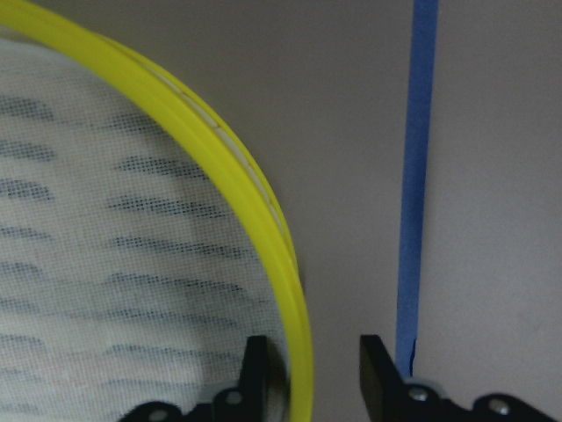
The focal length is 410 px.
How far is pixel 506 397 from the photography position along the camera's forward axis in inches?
4.18

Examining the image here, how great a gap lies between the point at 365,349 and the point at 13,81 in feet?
0.501

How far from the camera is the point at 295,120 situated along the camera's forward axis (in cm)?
16.3

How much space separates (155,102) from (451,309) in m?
0.152

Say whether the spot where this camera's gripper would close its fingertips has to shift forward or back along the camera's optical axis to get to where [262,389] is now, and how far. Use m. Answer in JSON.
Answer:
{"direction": "back", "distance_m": 0.037}

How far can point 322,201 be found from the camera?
170mm

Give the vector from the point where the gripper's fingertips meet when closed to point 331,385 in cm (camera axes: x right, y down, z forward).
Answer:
(1.0, 2.2, 2.7)

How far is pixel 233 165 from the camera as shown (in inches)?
4.42

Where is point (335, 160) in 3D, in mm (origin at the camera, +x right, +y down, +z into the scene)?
(20, -20, 167)

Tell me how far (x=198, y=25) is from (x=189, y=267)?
0.093 metres

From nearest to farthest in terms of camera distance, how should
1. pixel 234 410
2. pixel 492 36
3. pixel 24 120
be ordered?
pixel 234 410 < pixel 24 120 < pixel 492 36

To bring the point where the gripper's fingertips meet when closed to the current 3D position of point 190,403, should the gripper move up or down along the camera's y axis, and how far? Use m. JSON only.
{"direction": "down", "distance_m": 0.020}

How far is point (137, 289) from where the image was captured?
0.158m

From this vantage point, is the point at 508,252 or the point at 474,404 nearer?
the point at 474,404

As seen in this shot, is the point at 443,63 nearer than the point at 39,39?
No

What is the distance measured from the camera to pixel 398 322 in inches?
7.20

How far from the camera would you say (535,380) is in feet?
0.634

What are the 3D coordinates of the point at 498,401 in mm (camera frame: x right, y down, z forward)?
(55, 50, 105)

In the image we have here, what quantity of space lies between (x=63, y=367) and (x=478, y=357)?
0.180 metres

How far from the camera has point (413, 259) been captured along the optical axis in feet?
0.583

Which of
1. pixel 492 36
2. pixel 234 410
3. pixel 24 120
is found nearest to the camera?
pixel 234 410

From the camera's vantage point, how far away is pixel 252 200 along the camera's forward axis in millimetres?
114

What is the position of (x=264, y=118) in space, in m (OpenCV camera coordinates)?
(-0.009, -0.036, 0.162)

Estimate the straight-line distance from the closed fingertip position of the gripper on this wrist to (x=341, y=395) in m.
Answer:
0.042

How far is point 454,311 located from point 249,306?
3.70 inches

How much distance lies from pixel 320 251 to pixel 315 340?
1.65 inches
